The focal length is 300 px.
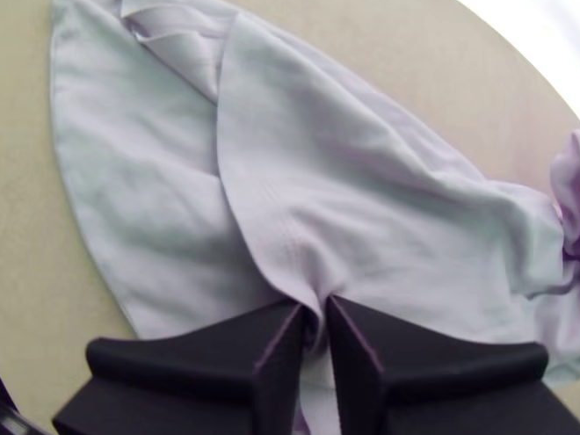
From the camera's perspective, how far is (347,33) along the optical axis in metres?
0.180

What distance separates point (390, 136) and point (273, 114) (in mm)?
58

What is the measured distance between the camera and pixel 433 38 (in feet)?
0.701

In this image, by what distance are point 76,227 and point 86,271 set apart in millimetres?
21

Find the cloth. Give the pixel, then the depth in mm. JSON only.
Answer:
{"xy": [371, 219], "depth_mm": 143}

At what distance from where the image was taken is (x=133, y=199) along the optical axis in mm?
116

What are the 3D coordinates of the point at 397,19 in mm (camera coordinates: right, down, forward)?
(85, -166, 201)

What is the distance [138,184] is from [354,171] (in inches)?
3.99

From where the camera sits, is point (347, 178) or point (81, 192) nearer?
point (81, 192)

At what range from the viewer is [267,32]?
139 millimetres

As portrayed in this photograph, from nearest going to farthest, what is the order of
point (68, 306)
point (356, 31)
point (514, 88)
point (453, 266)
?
point (68, 306) < point (453, 266) < point (356, 31) < point (514, 88)

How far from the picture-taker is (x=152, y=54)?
12.8 cm

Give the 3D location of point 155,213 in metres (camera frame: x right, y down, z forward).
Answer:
(-0.055, -0.002, 0.117)

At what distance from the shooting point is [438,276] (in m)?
0.155

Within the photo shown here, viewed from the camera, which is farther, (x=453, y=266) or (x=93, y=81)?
(x=453, y=266)

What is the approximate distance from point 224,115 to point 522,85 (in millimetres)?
363

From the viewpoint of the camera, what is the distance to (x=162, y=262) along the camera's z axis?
4.65 inches

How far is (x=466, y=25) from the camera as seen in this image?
0.242 meters
